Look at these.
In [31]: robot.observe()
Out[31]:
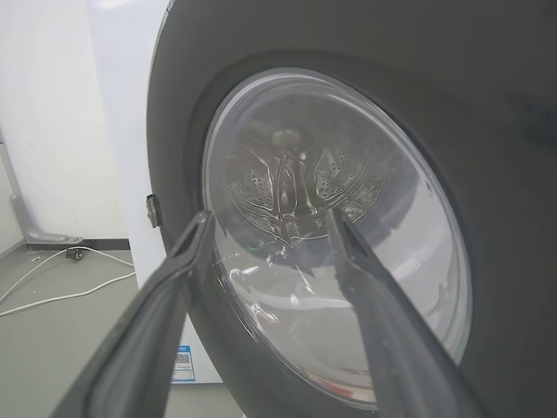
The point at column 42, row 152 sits 965 mm from the camera.
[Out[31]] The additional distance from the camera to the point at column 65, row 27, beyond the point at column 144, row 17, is 466 mm.
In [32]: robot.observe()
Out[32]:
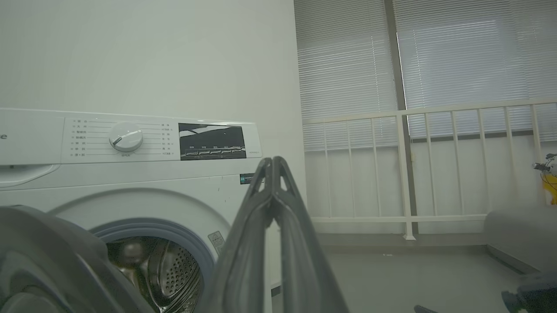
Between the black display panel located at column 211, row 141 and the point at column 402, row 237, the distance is 1584 mm.
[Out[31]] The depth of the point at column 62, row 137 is 946 mm.
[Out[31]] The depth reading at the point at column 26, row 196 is 1027 mm.
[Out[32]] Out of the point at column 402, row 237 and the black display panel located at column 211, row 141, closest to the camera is the black display panel located at column 211, row 141.
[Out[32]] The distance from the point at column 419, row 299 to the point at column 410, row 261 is 392 mm.
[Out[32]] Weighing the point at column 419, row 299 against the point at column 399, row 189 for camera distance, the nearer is the point at column 419, row 299.
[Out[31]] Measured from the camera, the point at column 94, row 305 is 867 mm away.
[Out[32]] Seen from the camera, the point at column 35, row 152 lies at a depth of 335 mm.
